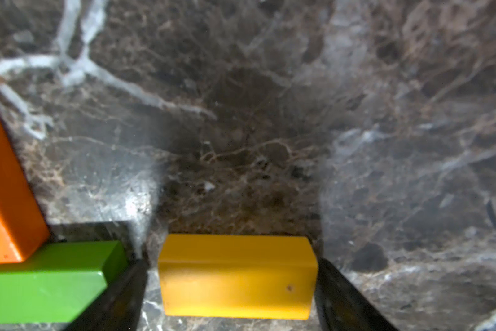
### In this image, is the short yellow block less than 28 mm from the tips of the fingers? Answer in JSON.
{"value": true}

